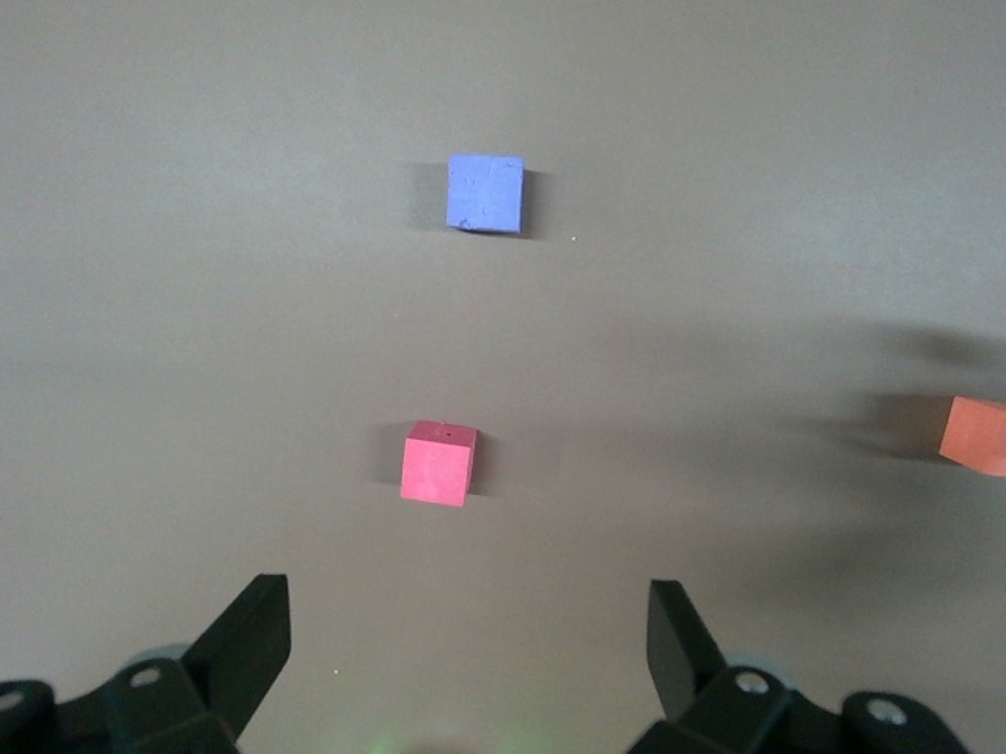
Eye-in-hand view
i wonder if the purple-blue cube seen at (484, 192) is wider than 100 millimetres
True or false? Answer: False
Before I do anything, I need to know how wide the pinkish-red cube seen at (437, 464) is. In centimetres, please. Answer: About 6.3 centimetres.
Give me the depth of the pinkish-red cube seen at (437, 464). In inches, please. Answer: I'd estimate 21.9 inches.
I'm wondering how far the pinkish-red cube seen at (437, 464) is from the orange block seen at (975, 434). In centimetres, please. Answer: Roughly 49.0 centimetres.
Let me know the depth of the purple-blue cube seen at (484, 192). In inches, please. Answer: Close to 19.9 inches.
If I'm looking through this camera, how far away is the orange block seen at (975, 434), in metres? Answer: The orange block seen at (975, 434) sits about 0.550 metres away.
